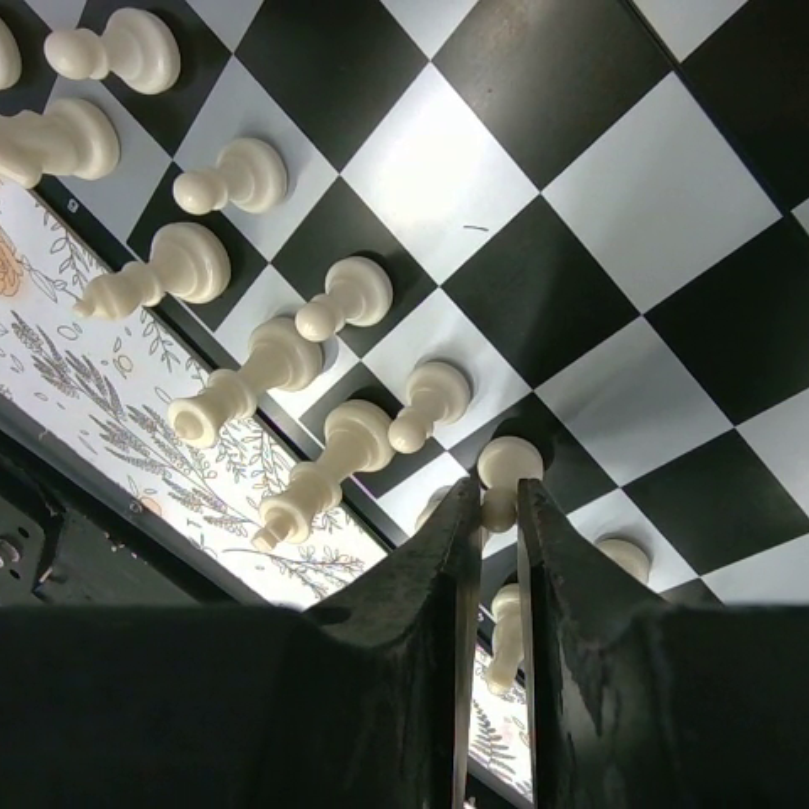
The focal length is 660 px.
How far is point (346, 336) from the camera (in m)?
0.162
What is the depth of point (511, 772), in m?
0.269
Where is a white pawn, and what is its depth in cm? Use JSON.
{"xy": [135, 49], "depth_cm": 13.3}
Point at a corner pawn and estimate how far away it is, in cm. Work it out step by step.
Position in the image: (248, 177)
Edges: (177, 178), (285, 175)
Size in the image = √((285 − 177)² + (178 − 175)²) = 108 px
True size ≈ 2.3 cm
Depth = focal length × true size ÷ size in the image = 660 × 2.3 ÷ 108 = 14.1 cm
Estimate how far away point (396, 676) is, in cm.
4.8
